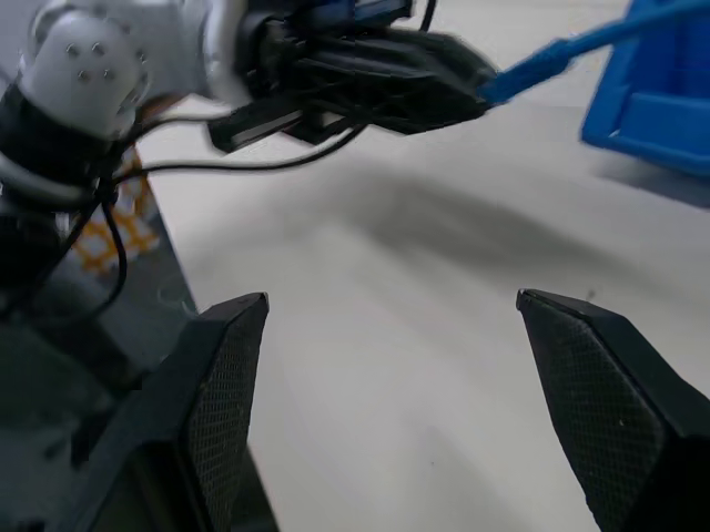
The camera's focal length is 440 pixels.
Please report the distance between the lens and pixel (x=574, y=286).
19.8 cm.
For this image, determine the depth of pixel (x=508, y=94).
12.7 cm.
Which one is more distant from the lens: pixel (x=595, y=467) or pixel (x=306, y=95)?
Pixel (x=306, y=95).
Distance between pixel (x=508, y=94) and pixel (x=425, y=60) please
3.0 cm.
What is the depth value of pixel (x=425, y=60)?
13.9 cm.
